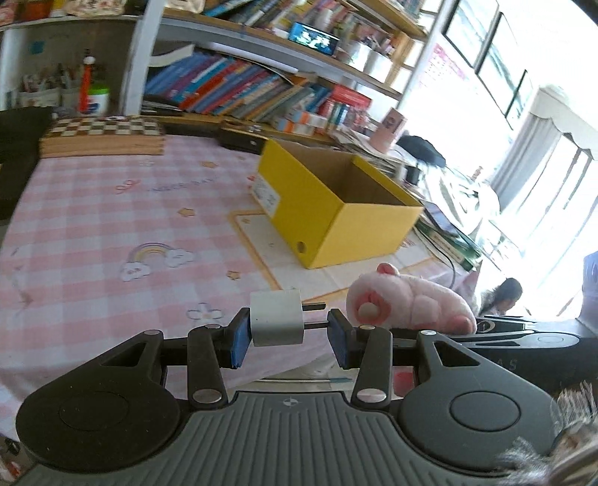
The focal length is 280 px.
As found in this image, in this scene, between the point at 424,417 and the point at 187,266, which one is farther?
the point at 187,266

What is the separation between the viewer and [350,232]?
400 millimetres

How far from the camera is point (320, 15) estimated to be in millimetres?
636

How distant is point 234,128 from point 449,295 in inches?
25.24

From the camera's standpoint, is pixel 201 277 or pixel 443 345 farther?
pixel 201 277

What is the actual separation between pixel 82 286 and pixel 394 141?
3.241ft

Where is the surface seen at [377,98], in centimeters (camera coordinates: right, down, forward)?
(43.0, -73.1, 117.1)

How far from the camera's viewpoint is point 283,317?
12.6 centimetres

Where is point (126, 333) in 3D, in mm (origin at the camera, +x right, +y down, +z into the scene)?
(-160, 84, 234)

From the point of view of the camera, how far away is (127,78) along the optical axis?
1.673ft

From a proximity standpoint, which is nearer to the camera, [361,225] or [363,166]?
[361,225]

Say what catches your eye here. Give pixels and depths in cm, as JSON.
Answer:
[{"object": "small white plastic charger block", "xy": [276, 318], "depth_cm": 12.6}]

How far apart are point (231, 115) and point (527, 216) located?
13.340ft

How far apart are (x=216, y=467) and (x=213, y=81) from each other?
85.2 cm

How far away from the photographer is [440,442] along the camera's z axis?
40 millimetres

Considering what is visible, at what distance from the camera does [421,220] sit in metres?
0.67

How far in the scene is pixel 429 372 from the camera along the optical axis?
2.60 inches

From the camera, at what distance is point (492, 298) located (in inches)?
54.32
